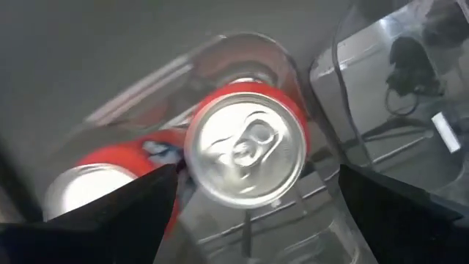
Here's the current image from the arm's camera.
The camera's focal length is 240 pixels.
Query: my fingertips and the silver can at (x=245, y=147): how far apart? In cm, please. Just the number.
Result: 1.5
